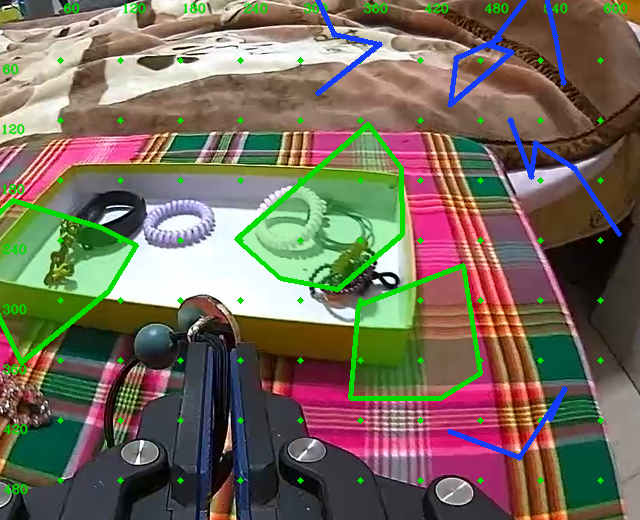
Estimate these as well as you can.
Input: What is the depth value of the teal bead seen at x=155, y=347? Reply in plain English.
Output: The depth is 0.128m.
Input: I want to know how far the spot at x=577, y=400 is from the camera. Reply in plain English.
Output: Around 0.240m.
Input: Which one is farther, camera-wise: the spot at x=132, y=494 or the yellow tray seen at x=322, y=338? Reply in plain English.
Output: The yellow tray seen at x=322, y=338 is the farther one.
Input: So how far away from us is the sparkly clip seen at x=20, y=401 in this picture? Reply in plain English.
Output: 0.224m or so.
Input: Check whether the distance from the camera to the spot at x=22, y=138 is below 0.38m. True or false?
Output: False
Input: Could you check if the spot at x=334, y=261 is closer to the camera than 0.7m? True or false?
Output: True
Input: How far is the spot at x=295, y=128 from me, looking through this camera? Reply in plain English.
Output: 0.622m.
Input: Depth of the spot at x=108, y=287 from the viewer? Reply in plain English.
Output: It's about 0.300m away.
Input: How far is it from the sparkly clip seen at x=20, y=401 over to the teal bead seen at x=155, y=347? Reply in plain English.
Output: I get 0.165m.
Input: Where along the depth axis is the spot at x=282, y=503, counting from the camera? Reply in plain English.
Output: Roughly 0.068m from the viewpoint.
